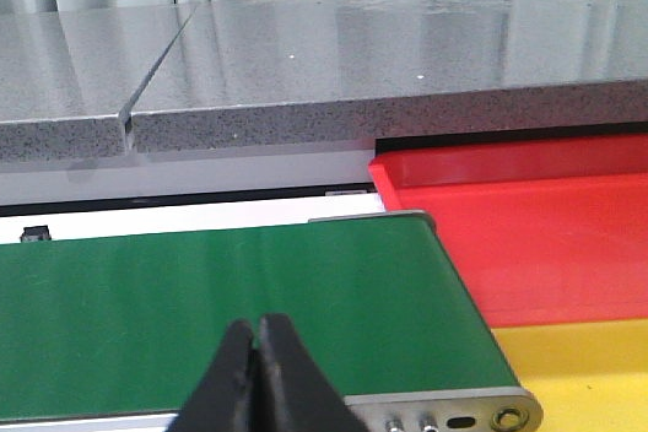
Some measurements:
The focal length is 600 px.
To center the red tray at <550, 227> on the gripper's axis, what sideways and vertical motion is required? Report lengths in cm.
23.1 centimeters right; 11.9 centimeters down

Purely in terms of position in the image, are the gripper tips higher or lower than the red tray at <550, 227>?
lower

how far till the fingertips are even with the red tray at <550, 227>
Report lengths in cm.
34.8 centimeters

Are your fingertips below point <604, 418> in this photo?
no

